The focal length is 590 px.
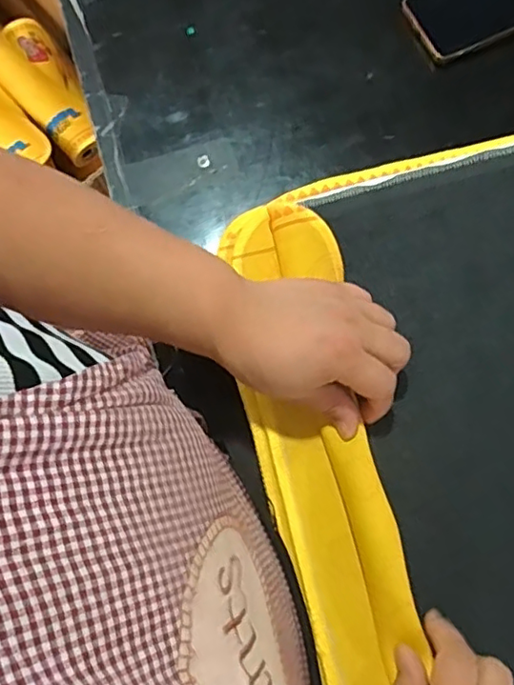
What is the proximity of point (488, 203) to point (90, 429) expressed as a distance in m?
0.37

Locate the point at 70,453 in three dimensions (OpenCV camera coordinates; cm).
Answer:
(-6.2, 3.7, 19.8)

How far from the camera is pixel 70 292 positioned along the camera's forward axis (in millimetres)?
342

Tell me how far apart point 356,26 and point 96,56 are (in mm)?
249

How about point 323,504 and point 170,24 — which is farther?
point 170,24

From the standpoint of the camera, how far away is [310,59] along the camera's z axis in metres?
0.56

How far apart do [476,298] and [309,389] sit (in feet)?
0.52

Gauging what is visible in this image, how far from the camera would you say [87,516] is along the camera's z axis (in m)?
0.19

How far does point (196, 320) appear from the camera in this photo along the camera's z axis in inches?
14.22

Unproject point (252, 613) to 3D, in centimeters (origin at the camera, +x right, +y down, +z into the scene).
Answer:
(-0.2, 11.7, 25.5)

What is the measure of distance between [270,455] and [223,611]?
192mm

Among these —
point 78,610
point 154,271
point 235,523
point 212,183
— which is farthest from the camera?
point 212,183

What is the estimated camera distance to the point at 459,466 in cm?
42.4

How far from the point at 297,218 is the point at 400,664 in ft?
1.01

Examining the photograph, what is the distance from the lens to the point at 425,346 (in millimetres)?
436

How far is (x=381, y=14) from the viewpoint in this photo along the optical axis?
0.56m

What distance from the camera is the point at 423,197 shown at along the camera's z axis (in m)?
0.46

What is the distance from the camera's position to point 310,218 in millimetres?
429

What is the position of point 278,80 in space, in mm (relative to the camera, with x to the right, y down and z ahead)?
(21, -247, 552)

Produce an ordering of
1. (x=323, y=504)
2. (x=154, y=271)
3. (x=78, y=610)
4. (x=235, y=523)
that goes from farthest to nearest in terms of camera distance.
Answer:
1. (x=323, y=504)
2. (x=154, y=271)
3. (x=235, y=523)
4. (x=78, y=610)

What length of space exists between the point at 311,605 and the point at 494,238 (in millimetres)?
303

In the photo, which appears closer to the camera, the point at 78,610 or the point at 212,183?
the point at 78,610

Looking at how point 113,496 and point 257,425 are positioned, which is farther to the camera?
point 257,425
